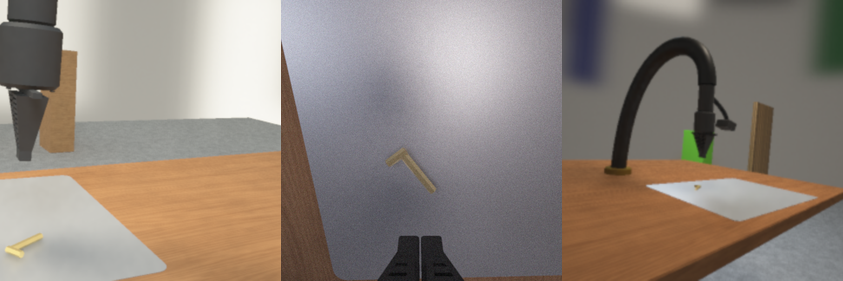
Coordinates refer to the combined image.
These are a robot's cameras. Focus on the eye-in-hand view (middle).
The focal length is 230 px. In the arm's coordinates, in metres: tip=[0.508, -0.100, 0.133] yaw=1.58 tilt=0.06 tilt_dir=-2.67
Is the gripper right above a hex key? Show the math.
Hex key: at (412, 167)
Going straight down, the gripper lands at: (422, 167)
Gap right in the picture ≈ -0.008 m
Gap up in the picture ≈ 0.002 m
Picture right, in the arm's axes = (cos(yaw), sin(yaw)) = (cos(1.58), sin(1.58)) = (-0.009, 1.000)
Picture up, in the arm's axes = (-sin(yaw), cos(yaw)) = (-1.000, -0.009)
Move = gap right × picture right + gap up × picture up = -0.008 × (-0.009, 1.000) + 0.002 × (-1.000, -0.009) = (-0.002, -0.008) m
Goal = tip + move = (0.508, -0.100) + (-0.002, -0.008) = (0.506, -0.108) m
Distance to move = √((-0.002)² + (-0.008)²) = 0.008 m
Lined up (within 0.02 m)? 0.008 < 0.02, so yes
